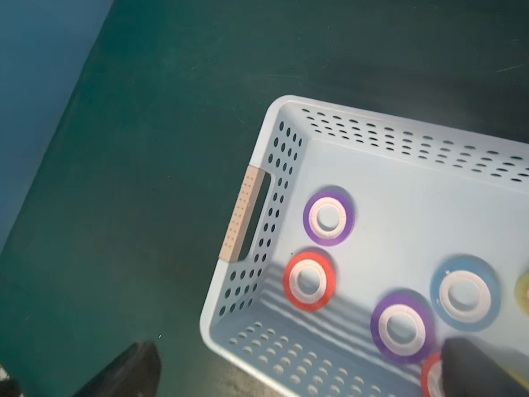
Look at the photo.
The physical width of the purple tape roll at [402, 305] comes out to 2.2 inches.
